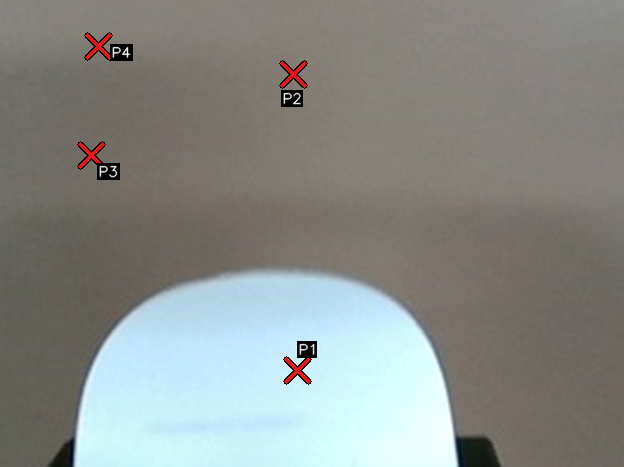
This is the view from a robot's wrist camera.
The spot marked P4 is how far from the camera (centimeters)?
23.2 cm
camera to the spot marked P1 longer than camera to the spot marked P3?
No
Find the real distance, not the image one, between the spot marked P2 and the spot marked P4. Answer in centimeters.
5.0 cm
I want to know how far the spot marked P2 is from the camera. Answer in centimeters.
23.4 cm
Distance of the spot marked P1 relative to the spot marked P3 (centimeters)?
11.5 cm
